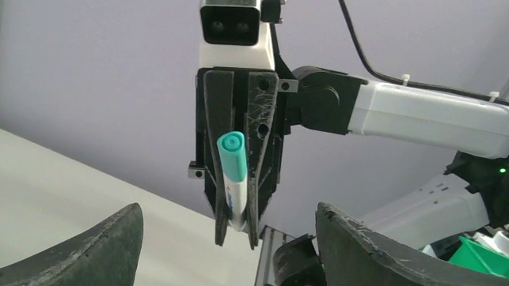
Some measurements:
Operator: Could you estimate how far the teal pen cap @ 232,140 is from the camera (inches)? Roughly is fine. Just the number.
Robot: 6
